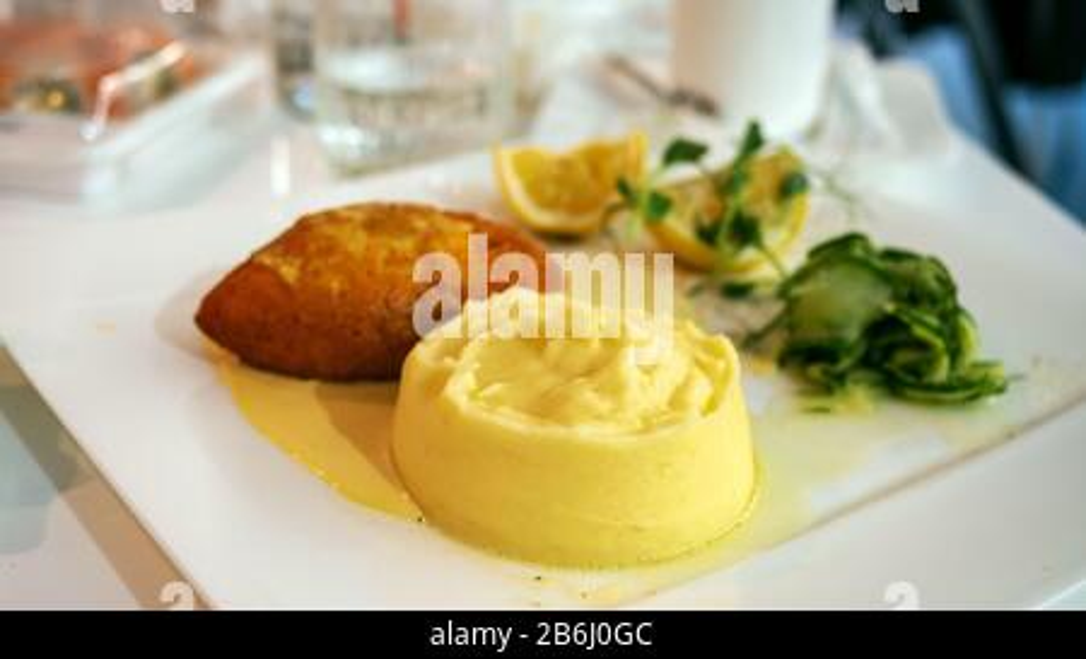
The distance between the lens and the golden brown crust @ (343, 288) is 647 mm.
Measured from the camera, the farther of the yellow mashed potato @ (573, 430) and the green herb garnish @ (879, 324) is the green herb garnish.
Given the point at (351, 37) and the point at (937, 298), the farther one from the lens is the point at (351, 37).
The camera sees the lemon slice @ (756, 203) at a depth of 735 mm.
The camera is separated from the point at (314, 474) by 595 mm.
